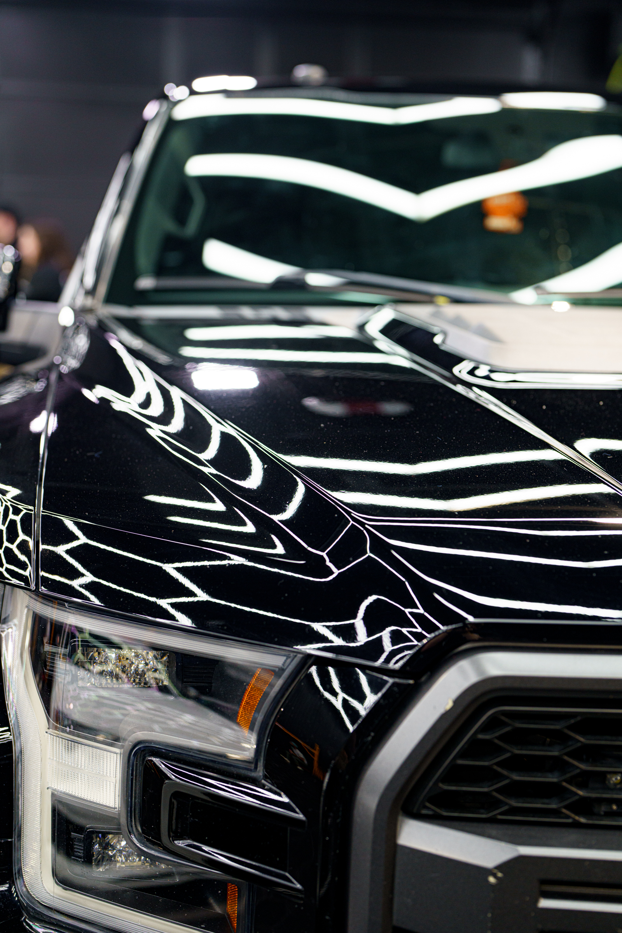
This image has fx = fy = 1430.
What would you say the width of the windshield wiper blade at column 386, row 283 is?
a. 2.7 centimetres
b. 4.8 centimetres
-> a
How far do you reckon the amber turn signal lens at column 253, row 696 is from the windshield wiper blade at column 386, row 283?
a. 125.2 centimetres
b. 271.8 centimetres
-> a
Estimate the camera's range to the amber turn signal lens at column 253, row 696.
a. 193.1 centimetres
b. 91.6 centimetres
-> a
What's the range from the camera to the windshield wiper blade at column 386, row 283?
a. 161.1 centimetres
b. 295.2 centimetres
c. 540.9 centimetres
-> b
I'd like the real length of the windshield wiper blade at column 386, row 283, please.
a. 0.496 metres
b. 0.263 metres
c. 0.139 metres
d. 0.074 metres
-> a
